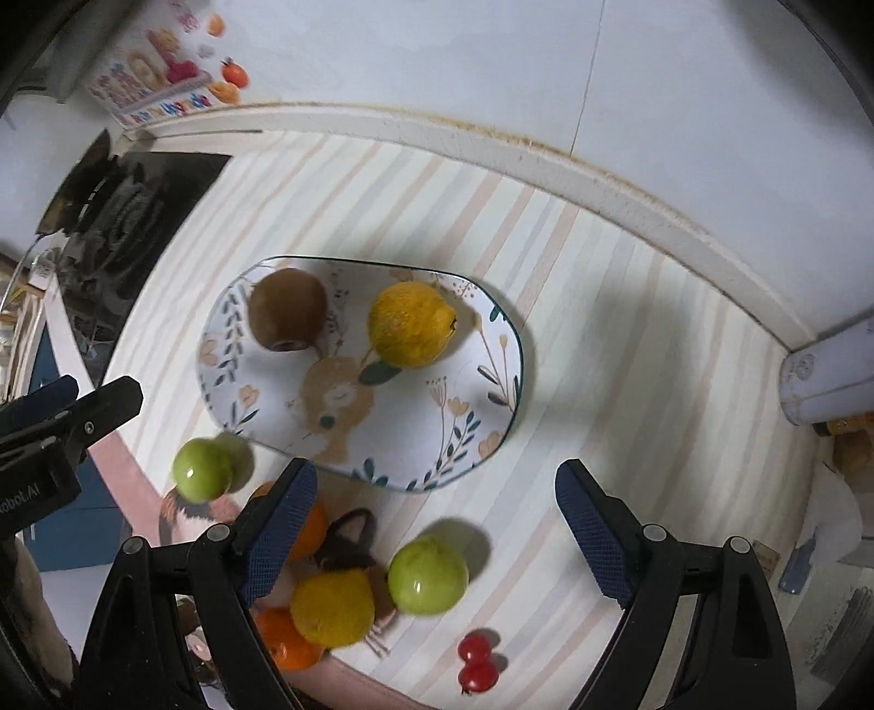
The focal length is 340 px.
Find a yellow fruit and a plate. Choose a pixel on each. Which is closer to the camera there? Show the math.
Yellow fruit: pixel (411, 324), depth ≈ 20.4 cm
Plate: pixel (414, 430), depth ≈ 23.9 cm
Comparison: 20.4 < 23.9
Closer to the camera: yellow fruit
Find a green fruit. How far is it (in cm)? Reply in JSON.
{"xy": [429, 575], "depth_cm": 18.2}
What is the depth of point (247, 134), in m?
0.367
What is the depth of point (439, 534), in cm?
22.9
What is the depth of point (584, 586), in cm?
20.5
